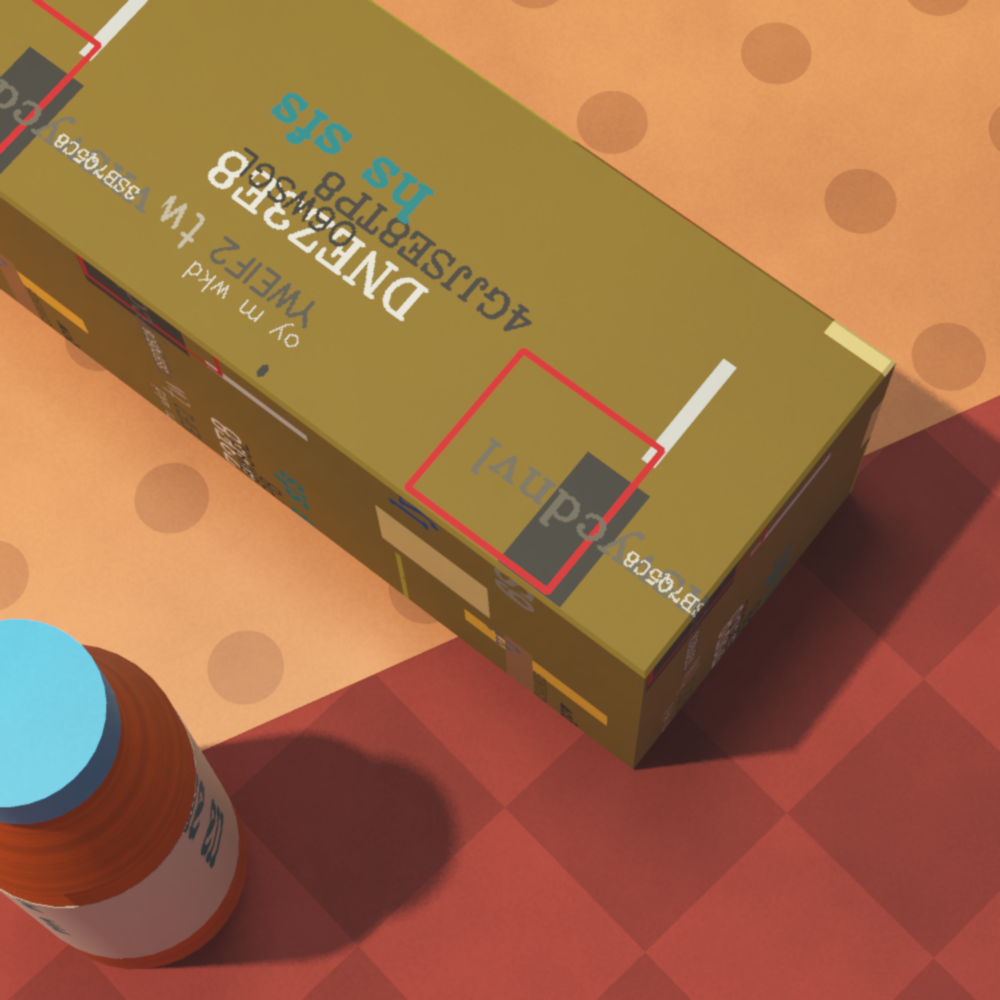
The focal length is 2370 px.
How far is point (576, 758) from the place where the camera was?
19.21 inches

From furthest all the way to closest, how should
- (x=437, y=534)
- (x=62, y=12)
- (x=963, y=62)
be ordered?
1. (x=963, y=62)
2. (x=62, y=12)
3. (x=437, y=534)

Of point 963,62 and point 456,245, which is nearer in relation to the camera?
point 456,245

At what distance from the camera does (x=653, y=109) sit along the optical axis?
0.537 metres

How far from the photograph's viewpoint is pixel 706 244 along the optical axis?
44.6 centimetres

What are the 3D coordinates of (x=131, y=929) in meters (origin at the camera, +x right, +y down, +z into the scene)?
(-0.068, 0.079, 0.435)

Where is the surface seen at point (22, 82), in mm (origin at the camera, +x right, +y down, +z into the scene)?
(-93, -81, 461)

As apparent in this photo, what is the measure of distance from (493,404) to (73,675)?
10.4 cm

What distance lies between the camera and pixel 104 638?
1.636 feet

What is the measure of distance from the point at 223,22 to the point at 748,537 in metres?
0.146

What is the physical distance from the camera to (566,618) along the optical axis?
16.64 inches

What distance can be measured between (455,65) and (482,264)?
43 millimetres

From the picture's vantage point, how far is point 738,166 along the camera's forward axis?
1.746 ft

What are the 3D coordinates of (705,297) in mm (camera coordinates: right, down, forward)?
(38, -38, 442)

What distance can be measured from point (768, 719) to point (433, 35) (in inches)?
6.96

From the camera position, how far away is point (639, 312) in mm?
442

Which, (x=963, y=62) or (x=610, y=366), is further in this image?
(x=963, y=62)

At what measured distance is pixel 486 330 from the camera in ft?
1.447

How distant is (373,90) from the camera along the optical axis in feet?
1.504

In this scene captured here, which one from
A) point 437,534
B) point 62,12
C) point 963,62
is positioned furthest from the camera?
point 963,62

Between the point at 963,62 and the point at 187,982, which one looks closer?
the point at 187,982

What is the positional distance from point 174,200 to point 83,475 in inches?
3.29

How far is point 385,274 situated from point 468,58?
115 millimetres
